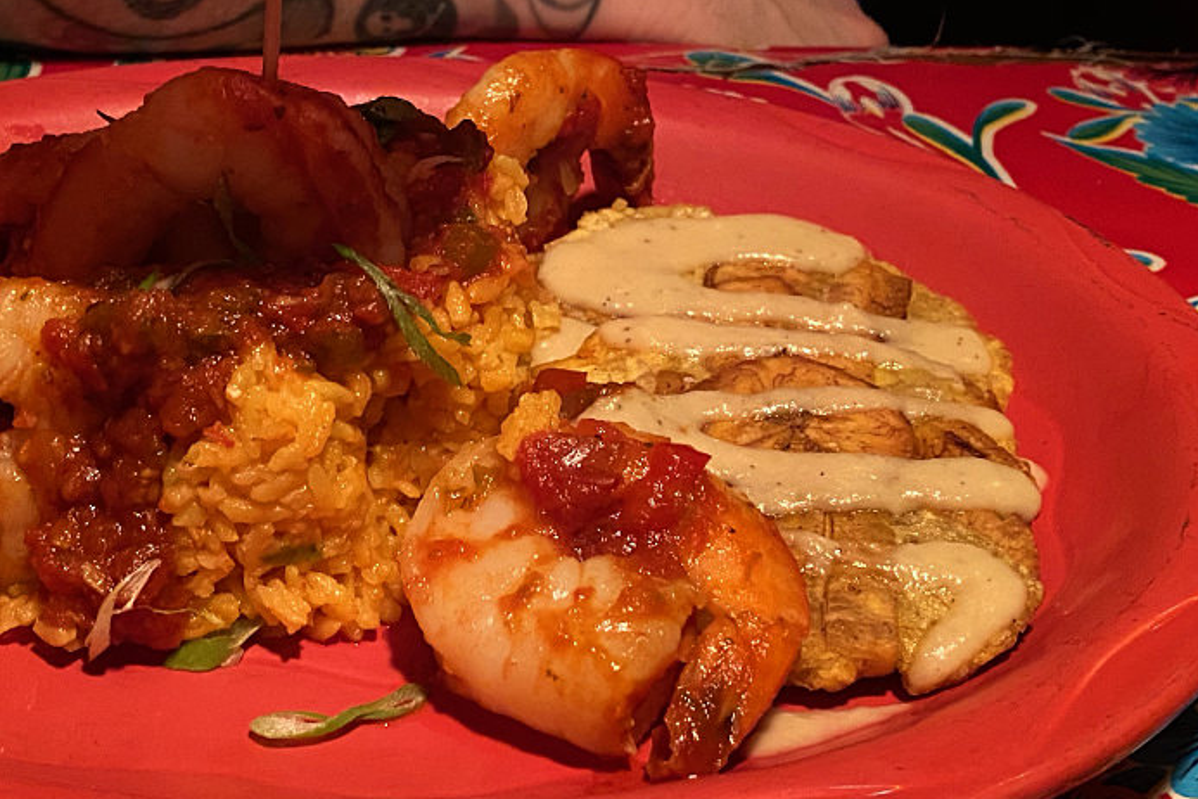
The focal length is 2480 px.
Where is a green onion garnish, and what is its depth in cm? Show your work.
Pixel: (336, 722)
Edge pixels: (253, 735), (422, 697)
Size in the image = sqrt((422 - 253)^2 + (735 - 697)^2) = 173 px
Physical size ≈ 2.4 cm
Distance = focal length * physical size / size in the image = 2480 * 2.4 / 173 = 34.4 cm
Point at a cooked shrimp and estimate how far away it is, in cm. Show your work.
Pixel: (605, 592)
Edge pixels: (419, 509), (787, 671)
Size in the image = sqrt((787 - 419)^2 + (671 - 509)^2) = 402 px
Physical size ≈ 5.4 cm
Distance = focal length * physical size / size in the image = 2480 * 5.4 / 402 = 33.3 cm
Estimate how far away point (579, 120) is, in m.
0.434
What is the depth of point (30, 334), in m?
0.351
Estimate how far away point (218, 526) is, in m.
0.356
